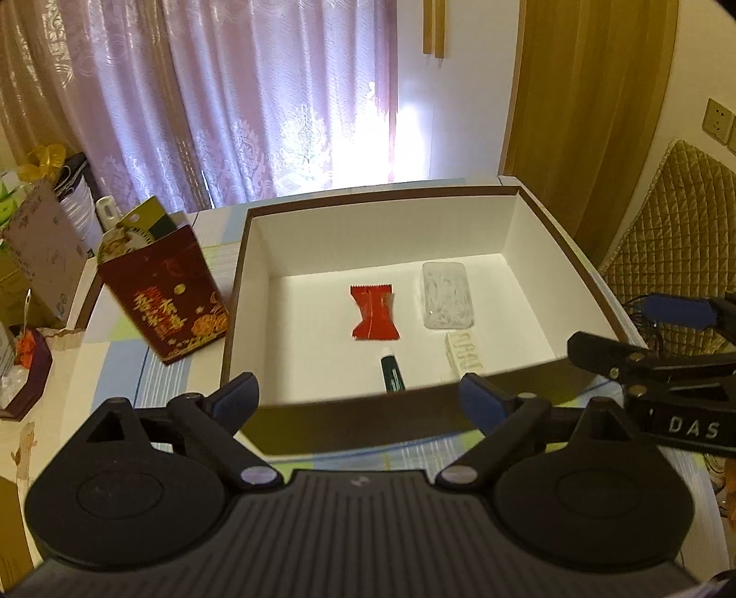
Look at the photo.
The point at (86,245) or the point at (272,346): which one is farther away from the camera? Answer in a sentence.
Looking at the point at (86,245) and the point at (272,346), the one further back is the point at (86,245).

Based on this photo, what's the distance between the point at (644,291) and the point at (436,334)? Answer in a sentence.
The 3D distance between the point at (644,291) and the point at (436,334) comes to 28.5 in.

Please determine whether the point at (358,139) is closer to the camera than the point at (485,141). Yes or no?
No.

